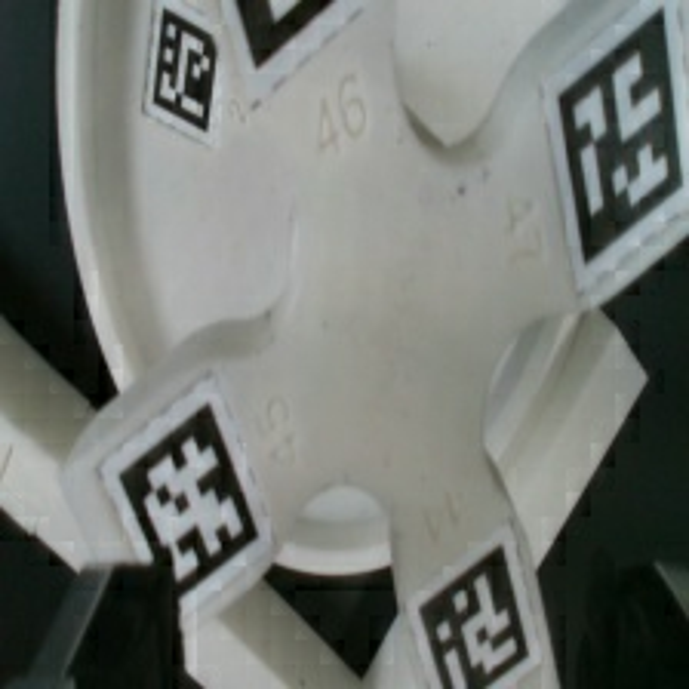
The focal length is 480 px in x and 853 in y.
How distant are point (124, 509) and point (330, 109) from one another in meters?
0.060

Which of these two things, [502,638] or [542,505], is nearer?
[502,638]

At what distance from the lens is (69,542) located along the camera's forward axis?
0.194 metres

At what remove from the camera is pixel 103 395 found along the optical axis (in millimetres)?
215

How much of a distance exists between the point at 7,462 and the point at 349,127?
172 mm

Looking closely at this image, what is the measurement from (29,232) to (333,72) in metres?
0.172

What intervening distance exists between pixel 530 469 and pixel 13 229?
0.723ft

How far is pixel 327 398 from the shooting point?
0.309 ft

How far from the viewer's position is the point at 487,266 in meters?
0.092

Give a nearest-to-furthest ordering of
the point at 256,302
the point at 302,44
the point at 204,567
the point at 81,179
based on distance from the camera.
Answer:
the point at 302,44 → the point at 204,567 → the point at 81,179 → the point at 256,302

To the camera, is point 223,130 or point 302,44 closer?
point 302,44

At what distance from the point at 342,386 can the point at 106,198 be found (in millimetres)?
130

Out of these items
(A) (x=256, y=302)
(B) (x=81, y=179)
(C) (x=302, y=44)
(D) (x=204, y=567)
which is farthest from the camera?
(A) (x=256, y=302)

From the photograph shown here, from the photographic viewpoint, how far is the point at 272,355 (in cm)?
9.1

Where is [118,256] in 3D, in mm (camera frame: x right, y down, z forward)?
(-89, -18, 189)

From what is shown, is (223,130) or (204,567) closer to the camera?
(204,567)

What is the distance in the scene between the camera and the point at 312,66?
0.267ft

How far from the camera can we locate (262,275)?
20.2cm

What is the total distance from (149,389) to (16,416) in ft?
0.410

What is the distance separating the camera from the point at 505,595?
11.0 cm

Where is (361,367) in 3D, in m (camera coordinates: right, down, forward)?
(0.002, 0.003, 0.093)

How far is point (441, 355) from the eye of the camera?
0.095 metres

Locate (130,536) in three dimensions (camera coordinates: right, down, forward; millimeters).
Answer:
(-44, 22, 99)
